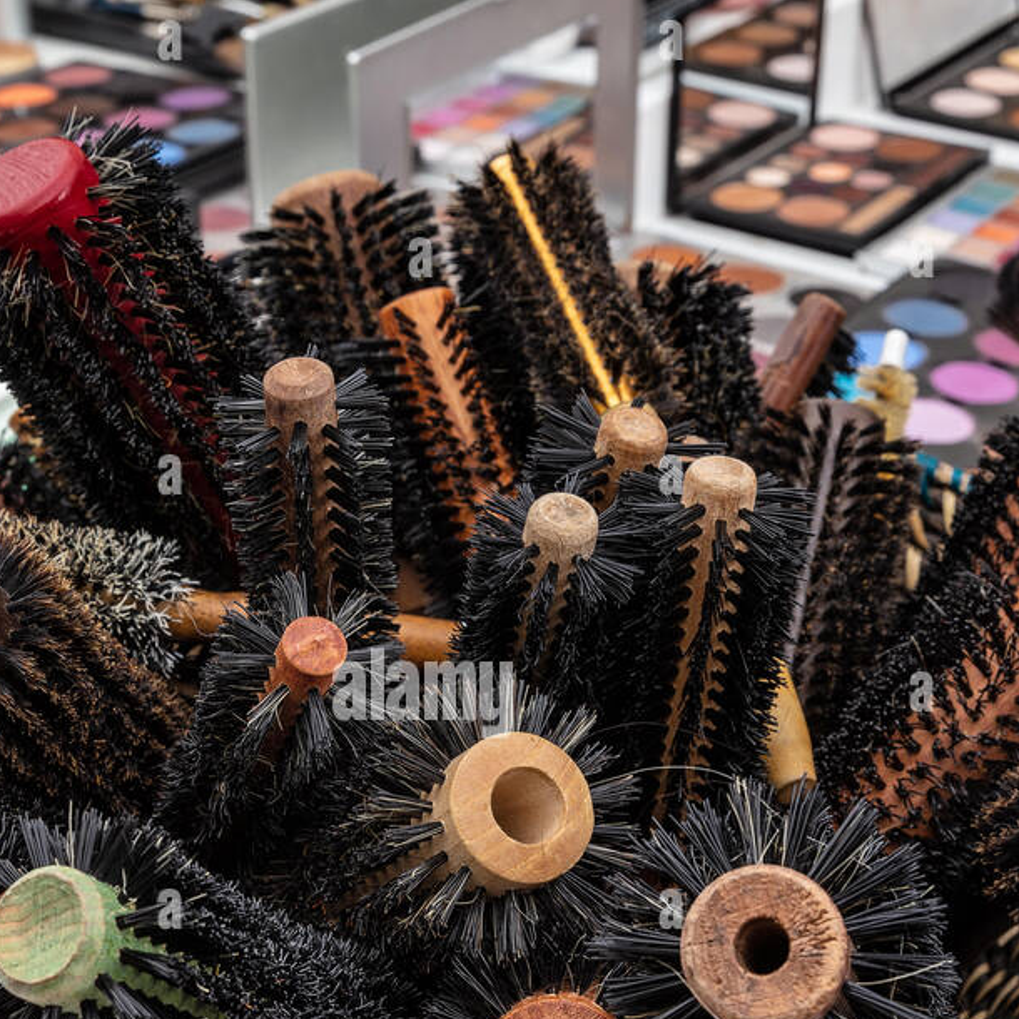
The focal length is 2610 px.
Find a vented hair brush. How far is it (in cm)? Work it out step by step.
Position in the image: (104, 326)
Edges: (22, 147), (217, 582)
Span in the image = √((217 - 22)² + (582 - 147)²) = 477 px
Real span ≈ 10.5 cm
Depth = focal length · real span / span in the image = 2610 · 10.5 / 477 = 57.5 cm
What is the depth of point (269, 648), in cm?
51.9
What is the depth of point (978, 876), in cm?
55.3
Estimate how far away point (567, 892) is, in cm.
50.3
